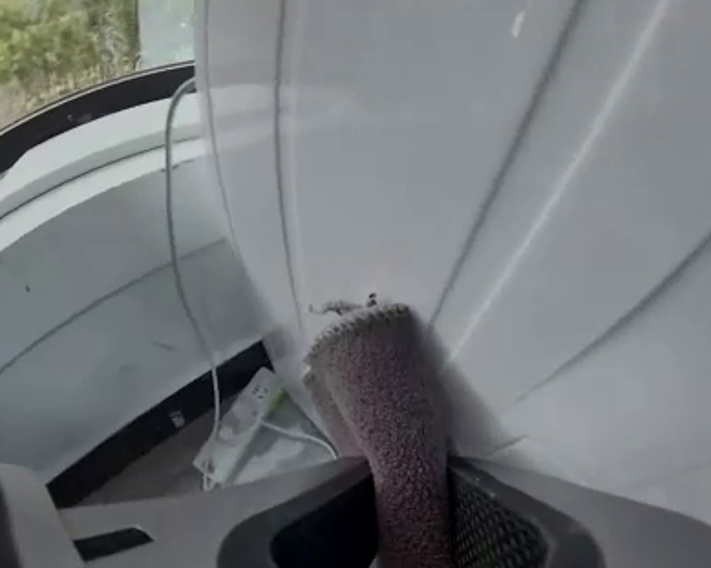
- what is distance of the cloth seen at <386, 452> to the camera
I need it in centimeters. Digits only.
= 8
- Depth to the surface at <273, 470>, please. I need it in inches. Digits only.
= 15
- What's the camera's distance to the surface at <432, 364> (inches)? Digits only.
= 4
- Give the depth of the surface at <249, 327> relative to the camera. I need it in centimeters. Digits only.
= 41
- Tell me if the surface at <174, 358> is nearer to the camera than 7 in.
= no
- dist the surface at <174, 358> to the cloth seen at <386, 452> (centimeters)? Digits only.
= 37
